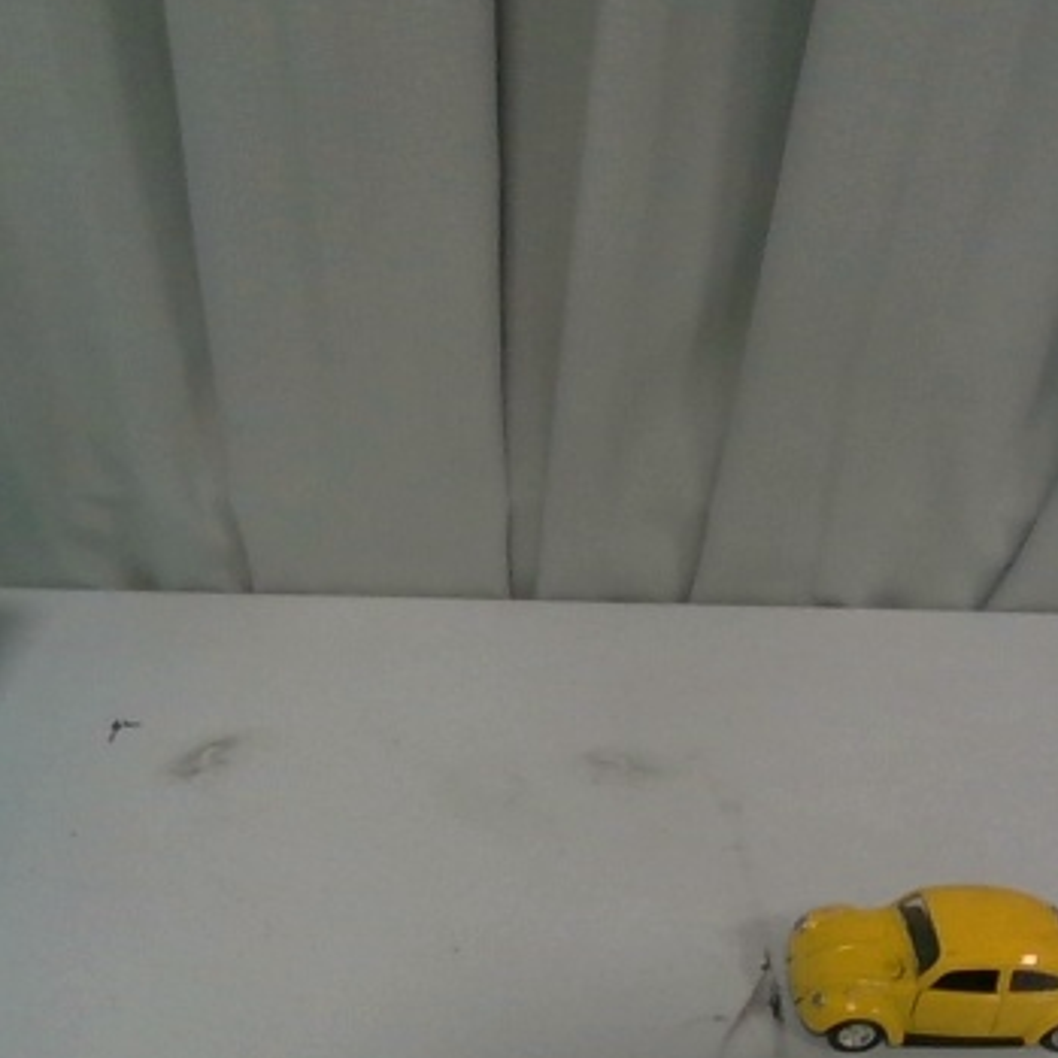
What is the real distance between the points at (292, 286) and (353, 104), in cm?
7.8
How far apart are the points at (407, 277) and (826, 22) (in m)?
0.174
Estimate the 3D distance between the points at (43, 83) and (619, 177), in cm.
21.6
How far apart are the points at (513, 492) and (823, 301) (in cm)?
15.8
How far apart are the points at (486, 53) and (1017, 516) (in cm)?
31.2
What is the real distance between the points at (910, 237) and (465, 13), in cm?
18.4
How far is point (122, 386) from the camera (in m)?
0.513
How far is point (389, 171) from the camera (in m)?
0.441
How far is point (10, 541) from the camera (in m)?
0.560
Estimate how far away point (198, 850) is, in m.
0.468
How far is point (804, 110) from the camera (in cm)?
42.6
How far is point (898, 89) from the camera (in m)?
0.416
